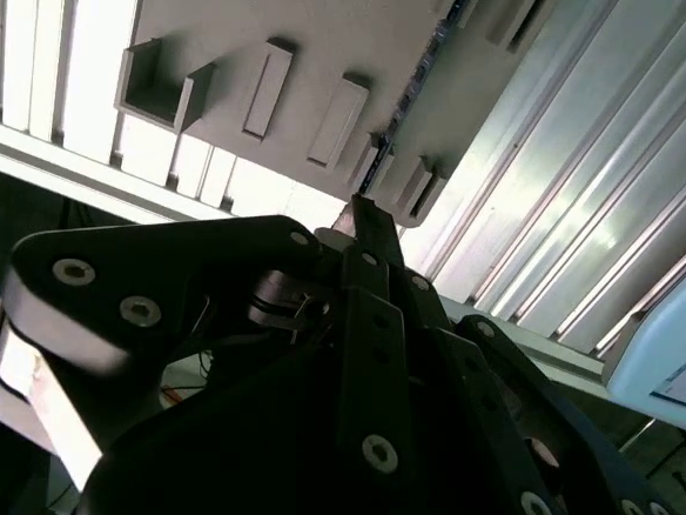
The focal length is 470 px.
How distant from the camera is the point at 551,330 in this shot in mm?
373

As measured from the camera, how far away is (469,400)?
0.083 meters

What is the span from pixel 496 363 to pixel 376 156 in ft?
0.609

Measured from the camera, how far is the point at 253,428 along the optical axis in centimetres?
6.7

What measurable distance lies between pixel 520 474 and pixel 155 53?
0.918ft

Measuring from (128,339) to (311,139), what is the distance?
24.0 cm

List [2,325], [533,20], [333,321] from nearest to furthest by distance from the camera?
[2,325] → [333,321] → [533,20]

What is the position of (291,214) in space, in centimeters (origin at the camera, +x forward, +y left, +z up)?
(32.9, 3.6, 3.0)

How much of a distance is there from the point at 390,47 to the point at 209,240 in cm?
21.0

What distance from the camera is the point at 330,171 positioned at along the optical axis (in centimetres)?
29.1

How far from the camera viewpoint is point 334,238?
5.36 inches

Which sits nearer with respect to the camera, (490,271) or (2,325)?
(2,325)

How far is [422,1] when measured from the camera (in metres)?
0.251

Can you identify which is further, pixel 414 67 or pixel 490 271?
pixel 490 271

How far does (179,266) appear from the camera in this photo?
8.6cm

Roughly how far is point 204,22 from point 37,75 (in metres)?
0.117

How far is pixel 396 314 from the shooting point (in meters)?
0.099

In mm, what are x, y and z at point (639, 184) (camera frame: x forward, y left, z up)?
(308, -195, 48)

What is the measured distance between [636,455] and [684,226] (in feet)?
5.399

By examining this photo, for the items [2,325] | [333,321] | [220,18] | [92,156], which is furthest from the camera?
[92,156]

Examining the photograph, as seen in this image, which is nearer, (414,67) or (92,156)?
(414,67)

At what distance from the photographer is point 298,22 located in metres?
0.258

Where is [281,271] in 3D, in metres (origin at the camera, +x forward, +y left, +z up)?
(0.106, 0.014, -0.003)
